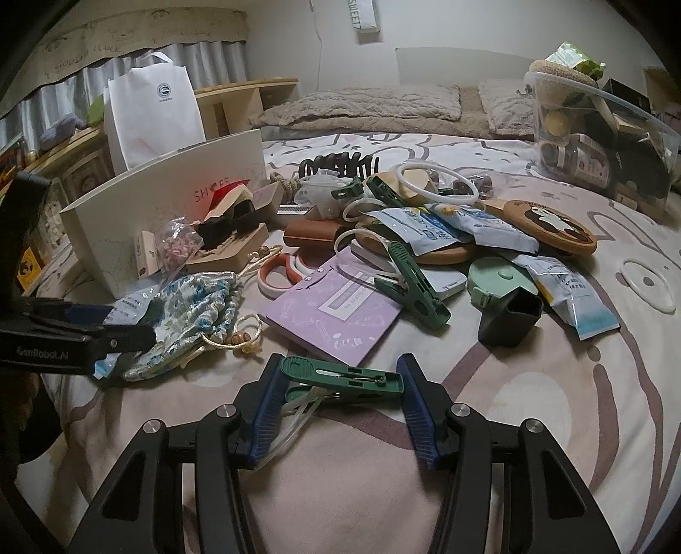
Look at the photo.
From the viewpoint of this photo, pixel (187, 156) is 24.8 cm away.
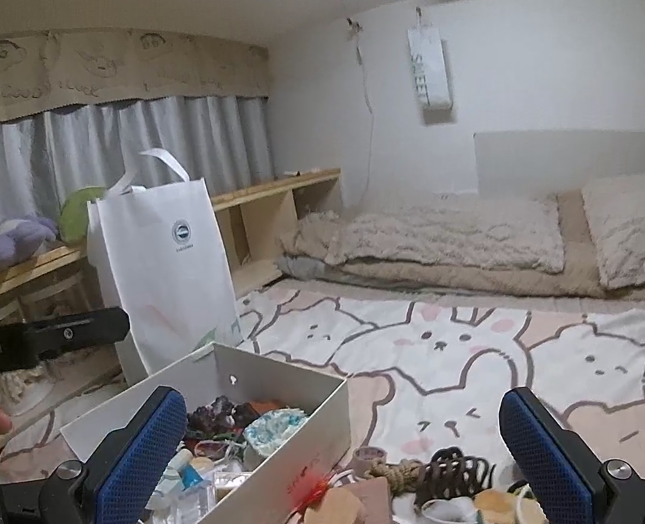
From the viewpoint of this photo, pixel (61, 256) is 61.4 cm away.
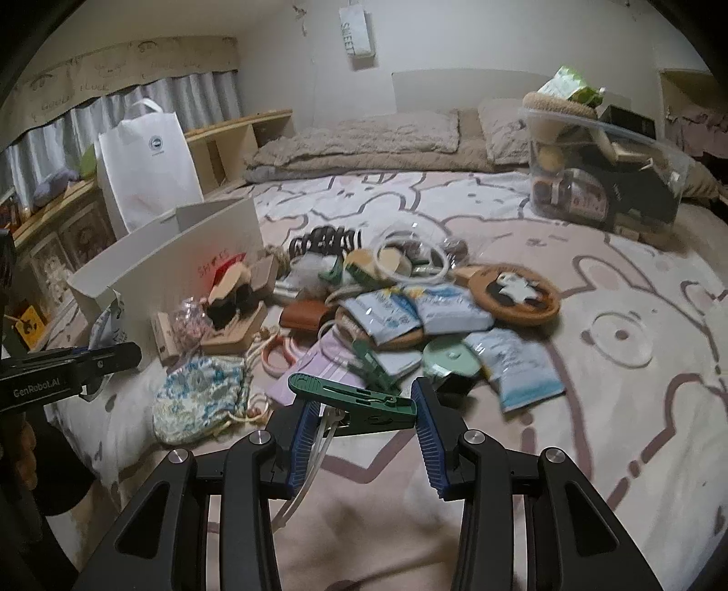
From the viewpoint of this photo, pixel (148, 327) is 27.1 cm away.
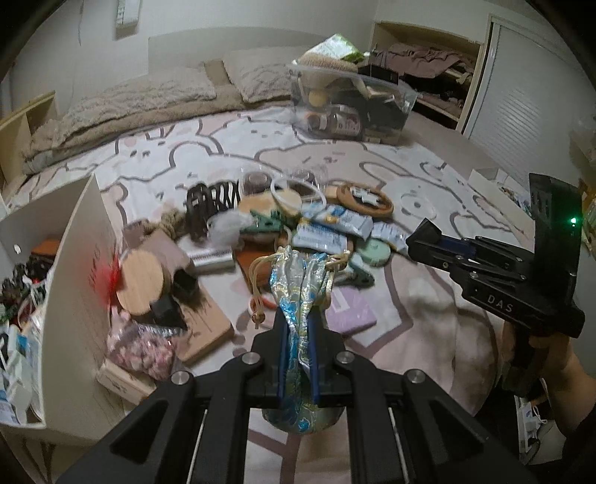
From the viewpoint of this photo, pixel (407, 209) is 37.7 cm away.
